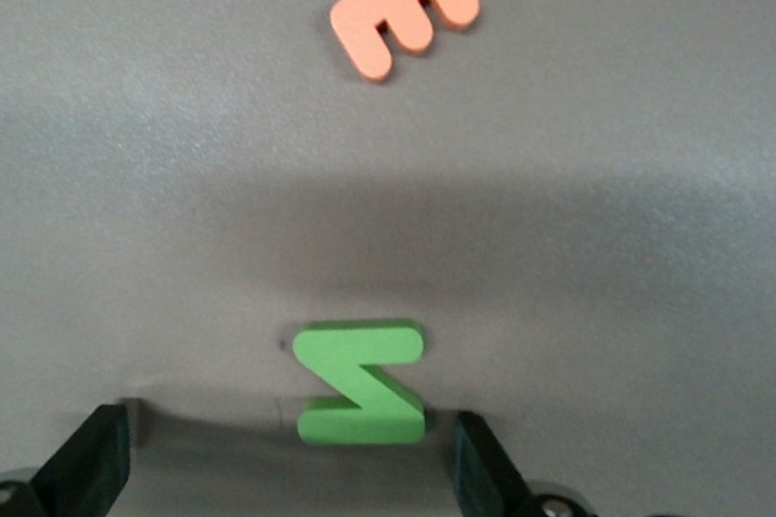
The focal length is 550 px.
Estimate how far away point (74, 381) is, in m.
0.150
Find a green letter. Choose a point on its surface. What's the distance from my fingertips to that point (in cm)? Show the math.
Where the fingertips would meet: pixel (291, 435), depth ≈ 16.4 cm
Green letter: pixel (375, 412), depth ≈ 13.7 cm
Forward = object depth - fingertip depth = 13.7 - 16.4 = -2.7 cm
Right of the fingertips ≈ 2.3 cm
Down from the fingertips ≈ -1.6 cm
Distance = sqrt(forward^2 + right^2 + down^2) = sqrt((-2.7)^2 + 2.3^2 + (-1.6)^2) = 3.9 cm
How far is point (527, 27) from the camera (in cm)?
13.3
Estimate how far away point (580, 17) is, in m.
0.132
